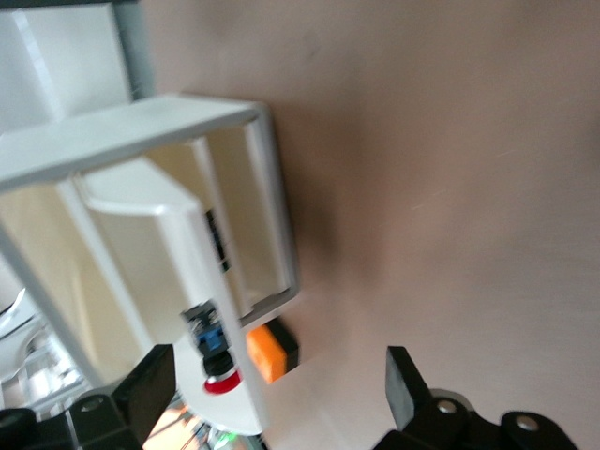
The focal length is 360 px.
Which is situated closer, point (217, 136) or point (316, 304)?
point (217, 136)

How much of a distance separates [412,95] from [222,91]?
339 mm

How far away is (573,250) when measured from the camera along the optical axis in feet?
0.670

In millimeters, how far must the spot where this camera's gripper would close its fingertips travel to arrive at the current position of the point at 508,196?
172

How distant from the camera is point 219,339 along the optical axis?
1.023 ft

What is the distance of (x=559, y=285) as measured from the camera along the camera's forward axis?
21.8 centimetres

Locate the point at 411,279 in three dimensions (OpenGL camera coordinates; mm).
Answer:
(98, -46, -328)

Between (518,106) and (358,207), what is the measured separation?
0.572 ft

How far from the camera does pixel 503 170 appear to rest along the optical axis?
0.221 metres

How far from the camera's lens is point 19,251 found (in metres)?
0.335

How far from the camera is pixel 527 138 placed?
0.203 metres

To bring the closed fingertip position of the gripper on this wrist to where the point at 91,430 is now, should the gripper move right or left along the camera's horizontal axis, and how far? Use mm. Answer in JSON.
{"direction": "left", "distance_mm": 46}

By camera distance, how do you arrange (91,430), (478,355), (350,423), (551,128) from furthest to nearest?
(350,423) → (478,355) → (551,128) → (91,430)

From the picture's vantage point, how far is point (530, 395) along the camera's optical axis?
10.42 inches

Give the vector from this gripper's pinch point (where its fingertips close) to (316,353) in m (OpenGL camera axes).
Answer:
(0.032, -0.139, -0.419)

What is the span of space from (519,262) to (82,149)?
39.0 cm

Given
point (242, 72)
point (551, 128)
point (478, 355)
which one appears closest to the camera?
point (551, 128)

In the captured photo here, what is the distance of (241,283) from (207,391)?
0.593 feet

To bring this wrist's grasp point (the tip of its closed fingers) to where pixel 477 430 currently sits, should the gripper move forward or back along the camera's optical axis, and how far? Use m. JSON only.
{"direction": "back", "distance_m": 0.064}

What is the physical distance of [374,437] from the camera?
0.516m

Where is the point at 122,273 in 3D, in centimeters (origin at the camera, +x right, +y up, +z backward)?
(-20.1, -4.9, -40.2)

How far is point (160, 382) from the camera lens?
137 millimetres

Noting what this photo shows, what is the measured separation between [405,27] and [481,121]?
8.2 centimetres

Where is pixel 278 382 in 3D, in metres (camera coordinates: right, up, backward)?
(-0.056, -0.357, -0.844)

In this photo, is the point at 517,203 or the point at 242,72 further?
the point at 242,72

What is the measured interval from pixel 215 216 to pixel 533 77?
1.117ft

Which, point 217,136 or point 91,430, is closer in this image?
point 91,430
